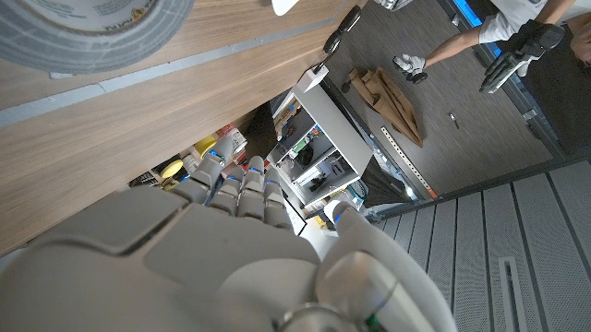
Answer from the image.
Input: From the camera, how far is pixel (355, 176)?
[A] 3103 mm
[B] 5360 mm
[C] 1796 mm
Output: C
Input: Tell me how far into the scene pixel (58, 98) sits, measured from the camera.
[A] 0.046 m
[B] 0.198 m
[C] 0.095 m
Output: B
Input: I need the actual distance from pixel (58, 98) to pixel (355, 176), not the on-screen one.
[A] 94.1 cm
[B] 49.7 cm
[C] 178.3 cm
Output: C
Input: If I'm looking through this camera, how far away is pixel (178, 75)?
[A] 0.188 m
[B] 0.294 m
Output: B
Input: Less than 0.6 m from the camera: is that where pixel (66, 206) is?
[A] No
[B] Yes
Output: B
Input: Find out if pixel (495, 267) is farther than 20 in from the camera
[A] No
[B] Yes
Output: B
